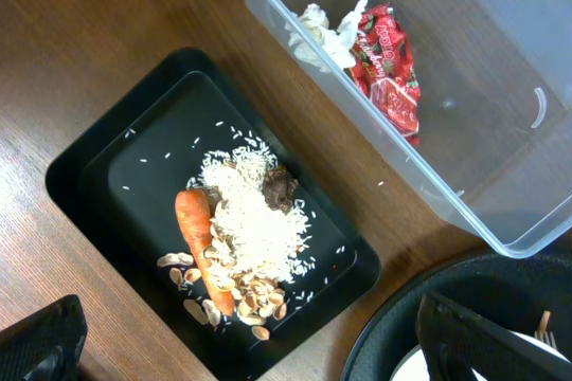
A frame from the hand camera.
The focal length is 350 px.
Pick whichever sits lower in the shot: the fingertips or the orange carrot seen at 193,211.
The fingertips

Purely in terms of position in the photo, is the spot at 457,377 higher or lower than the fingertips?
Lower

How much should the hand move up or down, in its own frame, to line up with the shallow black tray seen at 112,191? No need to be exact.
3 in down

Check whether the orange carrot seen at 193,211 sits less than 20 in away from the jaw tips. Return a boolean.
True

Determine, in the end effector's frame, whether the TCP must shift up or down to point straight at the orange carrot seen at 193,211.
Down

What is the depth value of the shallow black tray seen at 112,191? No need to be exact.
13 in

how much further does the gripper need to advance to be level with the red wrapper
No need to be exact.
10 in

